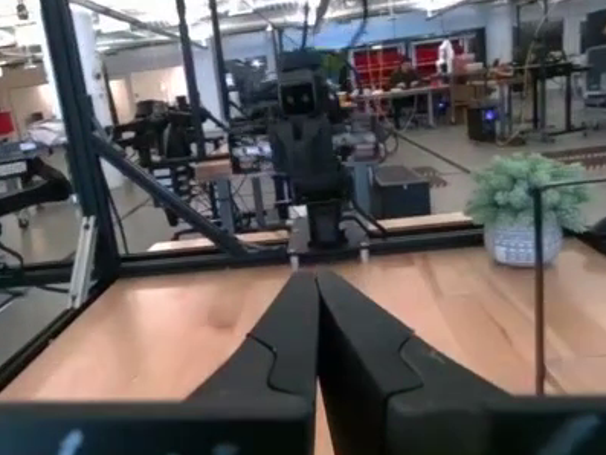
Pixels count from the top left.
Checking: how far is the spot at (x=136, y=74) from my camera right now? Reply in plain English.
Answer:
I'd estimate 4.51 meters.
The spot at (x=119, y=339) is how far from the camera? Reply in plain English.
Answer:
Approximately 0.59 meters.
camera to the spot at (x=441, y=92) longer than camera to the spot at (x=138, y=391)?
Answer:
yes
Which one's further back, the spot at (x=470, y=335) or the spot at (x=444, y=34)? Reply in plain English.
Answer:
The spot at (x=444, y=34) is deeper.
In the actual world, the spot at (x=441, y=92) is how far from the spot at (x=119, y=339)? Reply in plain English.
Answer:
Just about 5.16 meters.
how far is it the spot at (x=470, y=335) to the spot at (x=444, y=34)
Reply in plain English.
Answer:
It comes to 5.15 meters.
